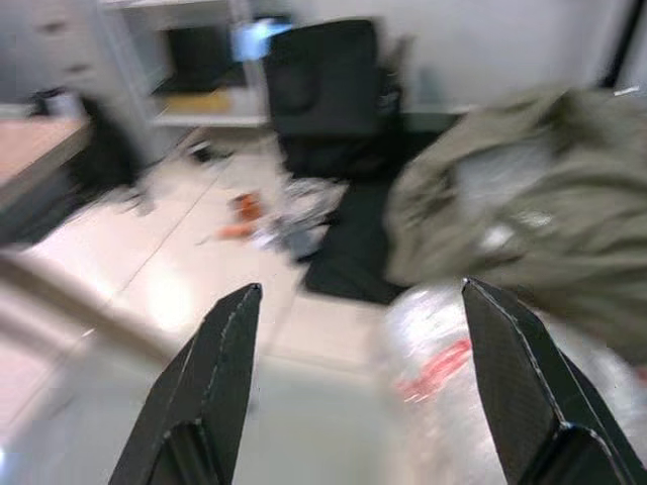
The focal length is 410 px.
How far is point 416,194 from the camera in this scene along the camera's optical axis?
0.891 meters

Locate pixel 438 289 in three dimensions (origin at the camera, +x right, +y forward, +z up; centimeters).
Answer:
(20.9, 79.5, -9.2)

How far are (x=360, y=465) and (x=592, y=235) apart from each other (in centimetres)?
59.9

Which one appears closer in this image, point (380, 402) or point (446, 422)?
point (446, 422)

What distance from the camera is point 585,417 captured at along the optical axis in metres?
0.067

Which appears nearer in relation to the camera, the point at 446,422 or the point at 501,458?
the point at 501,458

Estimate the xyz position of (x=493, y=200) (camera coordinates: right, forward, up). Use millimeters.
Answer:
(302, 758, 76)

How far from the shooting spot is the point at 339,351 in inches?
39.26

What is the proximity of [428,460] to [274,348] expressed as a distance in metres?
0.436

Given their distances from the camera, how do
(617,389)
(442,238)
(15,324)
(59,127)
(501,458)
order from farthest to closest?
(15,324)
(442,238)
(617,389)
(59,127)
(501,458)

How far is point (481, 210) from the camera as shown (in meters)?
0.754

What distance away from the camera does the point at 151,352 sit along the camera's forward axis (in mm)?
682

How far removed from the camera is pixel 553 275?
0.668 meters

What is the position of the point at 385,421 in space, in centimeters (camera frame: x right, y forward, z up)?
(11.8, 86.6, -37.9)

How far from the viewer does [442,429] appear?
2.251ft

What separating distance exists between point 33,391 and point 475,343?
129.1 centimetres

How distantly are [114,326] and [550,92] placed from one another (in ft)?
2.856

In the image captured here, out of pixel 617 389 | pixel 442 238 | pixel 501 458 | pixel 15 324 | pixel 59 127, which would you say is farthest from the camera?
pixel 15 324

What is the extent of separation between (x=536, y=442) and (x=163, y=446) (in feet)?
0.207

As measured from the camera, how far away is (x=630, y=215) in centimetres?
65.5

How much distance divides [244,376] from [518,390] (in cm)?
5.8

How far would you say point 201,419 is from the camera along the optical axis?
0.222ft

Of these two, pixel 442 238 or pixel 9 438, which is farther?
pixel 9 438
